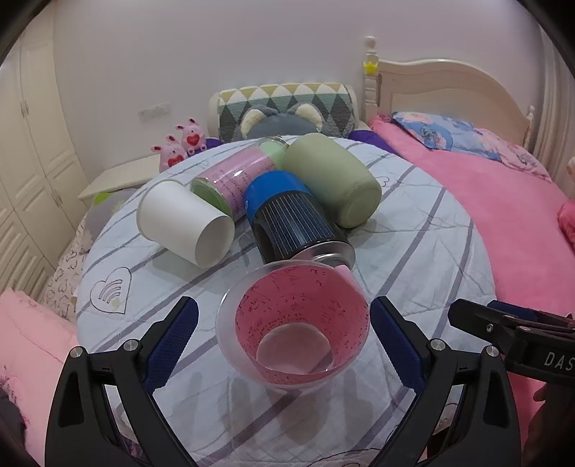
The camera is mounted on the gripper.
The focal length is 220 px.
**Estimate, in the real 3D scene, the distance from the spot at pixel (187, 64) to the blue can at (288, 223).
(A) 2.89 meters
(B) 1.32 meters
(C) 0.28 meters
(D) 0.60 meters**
(B) 1.32 meters

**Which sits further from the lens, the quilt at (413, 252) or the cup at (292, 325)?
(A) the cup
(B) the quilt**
(B) the quilt

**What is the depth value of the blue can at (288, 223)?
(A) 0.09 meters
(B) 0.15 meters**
(B) 0.15 meters

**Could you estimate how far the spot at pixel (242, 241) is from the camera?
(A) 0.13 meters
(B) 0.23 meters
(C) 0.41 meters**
(B) 0.23 meters

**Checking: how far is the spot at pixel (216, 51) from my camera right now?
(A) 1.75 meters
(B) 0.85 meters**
(B) 0.85 meters

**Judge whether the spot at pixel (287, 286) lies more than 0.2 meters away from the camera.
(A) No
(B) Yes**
(A) No

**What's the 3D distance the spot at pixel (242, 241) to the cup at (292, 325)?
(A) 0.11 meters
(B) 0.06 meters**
(A) 0.11 meters

